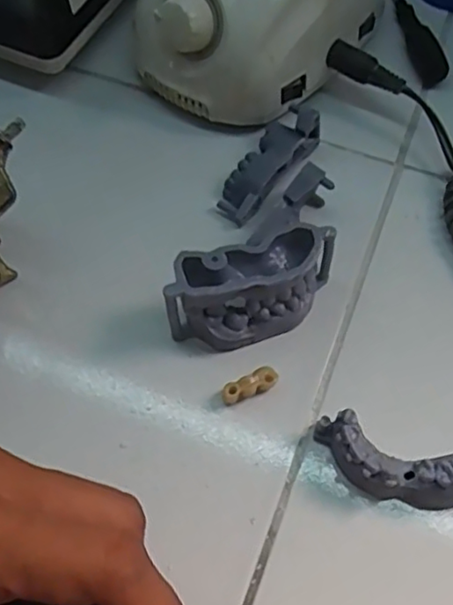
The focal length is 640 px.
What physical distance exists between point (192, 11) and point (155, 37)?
0.033m

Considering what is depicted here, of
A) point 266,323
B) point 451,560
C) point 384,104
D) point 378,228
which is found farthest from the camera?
point 384,104

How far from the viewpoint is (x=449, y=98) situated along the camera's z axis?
1.229ft

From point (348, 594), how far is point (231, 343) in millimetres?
115

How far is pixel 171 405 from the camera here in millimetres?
288

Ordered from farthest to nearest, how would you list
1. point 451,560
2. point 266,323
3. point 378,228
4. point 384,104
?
point 384,104
point 378,228
point 266,323
point 451,560

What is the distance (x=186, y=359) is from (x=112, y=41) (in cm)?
21.5

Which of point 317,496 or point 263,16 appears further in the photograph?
point 263,16

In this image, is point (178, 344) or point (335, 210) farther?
point (335, 210)

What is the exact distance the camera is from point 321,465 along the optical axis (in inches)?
10.76

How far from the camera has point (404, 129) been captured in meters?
0.362

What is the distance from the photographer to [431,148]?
0.356m

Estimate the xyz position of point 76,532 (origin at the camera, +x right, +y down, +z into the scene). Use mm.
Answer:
(-44, 68, 193)

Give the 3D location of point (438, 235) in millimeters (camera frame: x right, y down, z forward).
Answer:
(111, -35, 326)

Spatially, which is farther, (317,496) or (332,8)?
(332,8)

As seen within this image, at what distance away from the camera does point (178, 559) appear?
25.7 cm

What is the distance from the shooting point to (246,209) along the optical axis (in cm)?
32.9

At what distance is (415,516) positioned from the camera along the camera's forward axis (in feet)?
0.862

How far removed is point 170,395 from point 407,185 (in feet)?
0.568

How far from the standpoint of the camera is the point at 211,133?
0.363 m

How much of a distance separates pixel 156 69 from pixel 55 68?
0.058 meters

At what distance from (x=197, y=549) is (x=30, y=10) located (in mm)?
282

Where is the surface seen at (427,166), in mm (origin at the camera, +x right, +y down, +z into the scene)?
(113, -77, 352)
